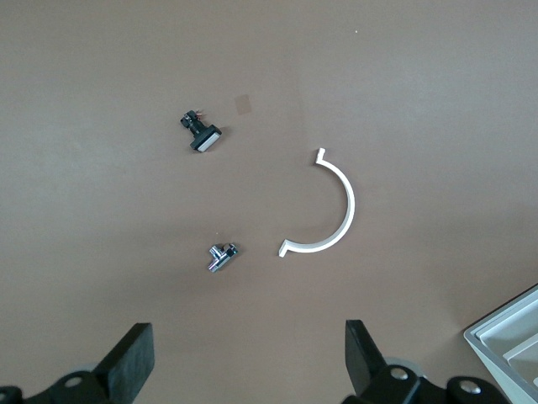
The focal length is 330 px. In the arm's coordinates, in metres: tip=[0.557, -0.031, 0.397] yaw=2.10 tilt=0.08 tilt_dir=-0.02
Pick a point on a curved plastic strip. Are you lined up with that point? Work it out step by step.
Curved plastic strip: at (288, 246)
Going straight down, the gripper lands at: (275, 205)
Offset right in the picture ≈ 0.023 m
Offset up in the picture ≈ -0.068 m
Picture right, in the arm's axes = (cos(yaw), sin(yaw)) = (cos(2.10), sin(2.10)) = (-0.505, 0.863)
Picture up, in the arm's axes = (-sin(yaw), cos(yaw)) = (-0.863, -0.505)
Move = offset right × picture right + offset up × picture up = 0.023 × (-0.505, 0.863) + (-0.068) × (-0.863, -0.505) = (0.047, 0.054) m
New position = tip + move = (0.557, -0.031) + (0.047, 0.054) = (0.604, 0.023) m
Distance to move = √(0.047² + 0.054²) = 0.072 m
Lined up (within 0.02 m)? 0.072 ≥ 0.02, so no
